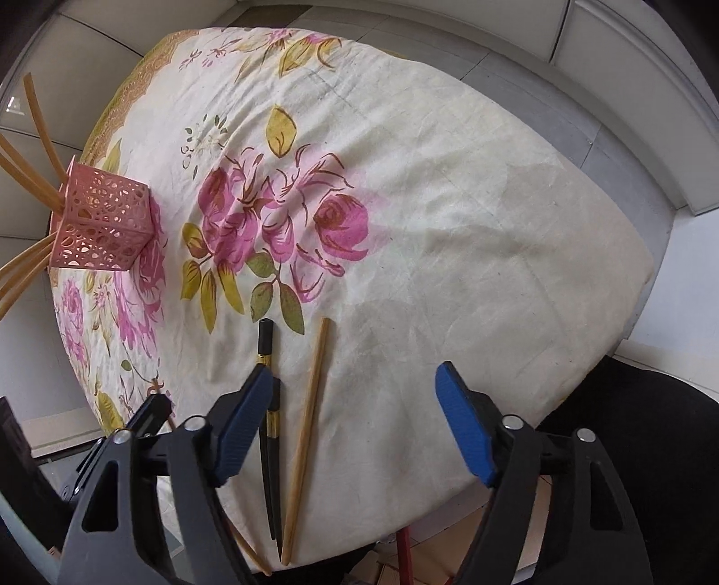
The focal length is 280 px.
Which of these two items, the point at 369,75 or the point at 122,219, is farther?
the point at 122,219

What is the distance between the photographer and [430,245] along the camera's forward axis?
13.5cm

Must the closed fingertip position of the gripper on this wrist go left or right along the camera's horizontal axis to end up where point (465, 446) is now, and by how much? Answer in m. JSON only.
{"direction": "right", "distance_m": 0.037}

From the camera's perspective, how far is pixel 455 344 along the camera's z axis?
0.13 m

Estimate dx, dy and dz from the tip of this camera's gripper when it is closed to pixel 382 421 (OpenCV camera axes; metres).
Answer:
(0.014, 0.032, 0.013)

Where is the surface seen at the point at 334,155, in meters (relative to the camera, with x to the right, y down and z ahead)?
(-0.013, -0.085, 0.150)

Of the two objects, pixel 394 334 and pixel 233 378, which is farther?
pixel 233 378

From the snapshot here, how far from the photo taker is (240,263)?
0.17 m

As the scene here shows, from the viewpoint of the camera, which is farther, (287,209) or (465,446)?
(287,209)

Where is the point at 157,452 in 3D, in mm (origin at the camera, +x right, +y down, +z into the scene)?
(-65, 50, 63)

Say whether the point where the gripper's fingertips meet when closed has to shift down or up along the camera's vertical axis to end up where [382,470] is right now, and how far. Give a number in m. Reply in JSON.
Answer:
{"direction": "down", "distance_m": 0.066}

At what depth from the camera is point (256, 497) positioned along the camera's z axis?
0.17 m

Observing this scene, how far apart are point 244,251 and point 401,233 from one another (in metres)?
0.10

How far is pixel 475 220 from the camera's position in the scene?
0.13m

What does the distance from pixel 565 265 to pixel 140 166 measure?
0.40m

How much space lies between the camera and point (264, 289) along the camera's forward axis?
0.543 ft

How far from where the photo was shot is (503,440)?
6.8 centimetres

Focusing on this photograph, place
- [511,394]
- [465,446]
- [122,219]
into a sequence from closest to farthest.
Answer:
[465,446] < [511,394] < [122,219]

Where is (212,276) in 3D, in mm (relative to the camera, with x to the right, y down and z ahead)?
(-100, -15, 177)

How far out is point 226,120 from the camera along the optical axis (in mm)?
179

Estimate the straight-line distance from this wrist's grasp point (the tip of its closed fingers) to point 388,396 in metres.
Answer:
0.03

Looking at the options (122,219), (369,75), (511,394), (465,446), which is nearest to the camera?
(465,446)

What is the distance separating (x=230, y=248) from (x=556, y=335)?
0.20 m

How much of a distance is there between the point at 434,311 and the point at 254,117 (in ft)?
0.62

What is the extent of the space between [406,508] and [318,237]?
176 mm

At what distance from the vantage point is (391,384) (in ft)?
0.46

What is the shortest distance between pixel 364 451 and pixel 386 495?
36mm
